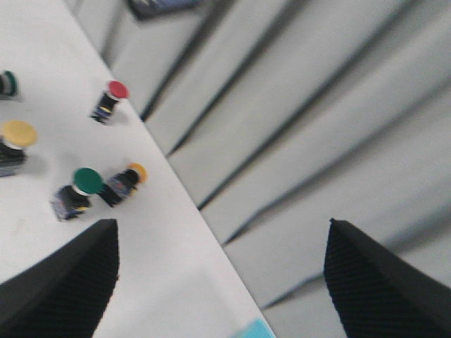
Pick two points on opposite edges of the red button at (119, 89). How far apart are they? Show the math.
True size ~ 3.3 cm
Edge pixels: (108, 89), (127, 89)
Apparent size = 127 - 108 = 19 px
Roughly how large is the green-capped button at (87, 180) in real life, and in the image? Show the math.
True size ~ 3.3 cm
Edge pixels: (82, 191), (93, 169)
Apparent size = sqrt((93 - 82)**2 + (191 - 169)**2) = 25 px
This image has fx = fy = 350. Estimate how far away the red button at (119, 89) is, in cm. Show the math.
Depth = focal length * true size / apparent size = 350 * 3.3 / 19 = 60.8 cm
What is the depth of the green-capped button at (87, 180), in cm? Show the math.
Depth = focal length * true size / apparent size = 350 * 3.3 / 25 = 46.2 cm
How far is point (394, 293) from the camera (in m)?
0.076
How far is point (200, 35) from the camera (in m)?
0.623
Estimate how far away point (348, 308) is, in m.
0.100
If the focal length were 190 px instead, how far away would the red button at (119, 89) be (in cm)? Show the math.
Depth = focal length * true size / apparent size = 190 * 3.3 / 19 = 33.0 cm
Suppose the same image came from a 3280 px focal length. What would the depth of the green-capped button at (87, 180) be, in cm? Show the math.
Depth = focal length * true size / apparent size = 3280 * 3.3 / 25 = 433.0 cm
